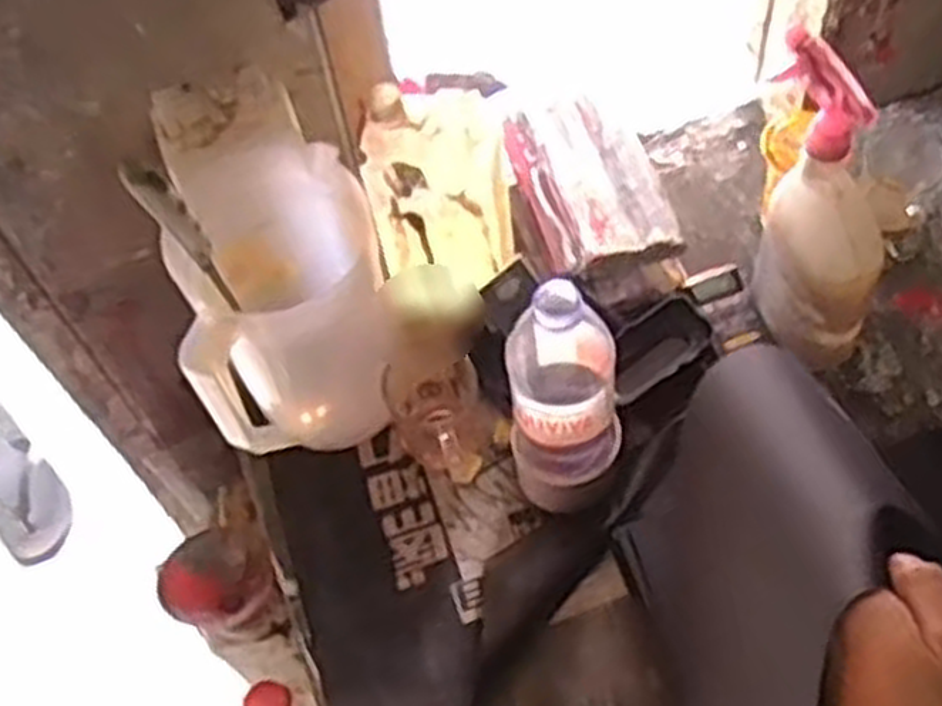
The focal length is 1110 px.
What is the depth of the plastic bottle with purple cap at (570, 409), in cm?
77.2
